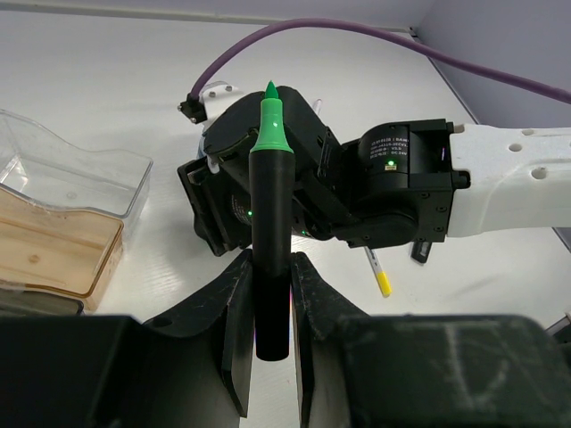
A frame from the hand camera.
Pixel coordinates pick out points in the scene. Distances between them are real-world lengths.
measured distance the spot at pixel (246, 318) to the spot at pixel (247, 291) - 1.9 cm
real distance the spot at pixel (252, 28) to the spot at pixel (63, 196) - 46.5 cm
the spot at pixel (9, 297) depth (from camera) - 30.3 cm
